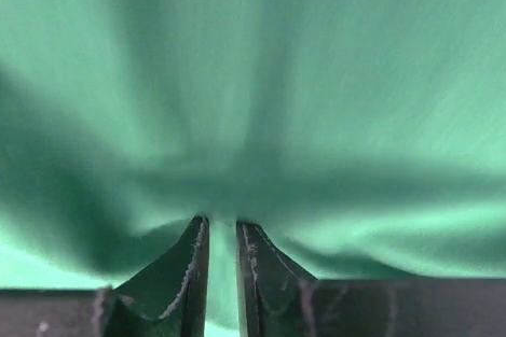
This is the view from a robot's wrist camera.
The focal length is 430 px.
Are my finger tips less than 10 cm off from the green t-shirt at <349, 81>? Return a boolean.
True
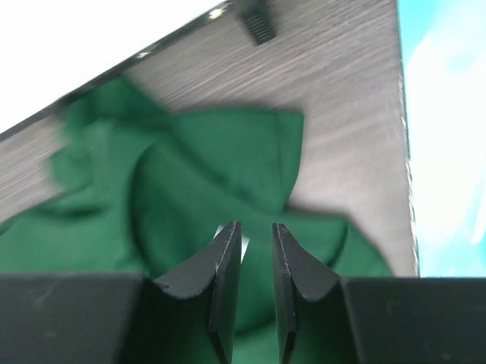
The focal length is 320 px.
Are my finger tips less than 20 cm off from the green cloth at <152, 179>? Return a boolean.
True
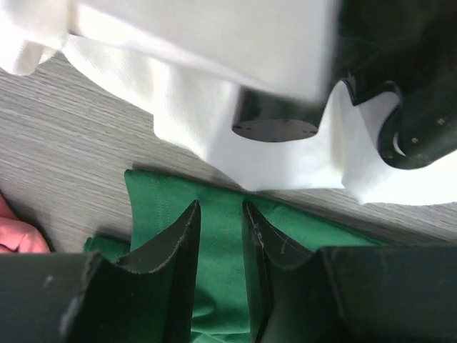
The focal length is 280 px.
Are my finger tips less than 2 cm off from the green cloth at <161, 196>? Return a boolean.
False
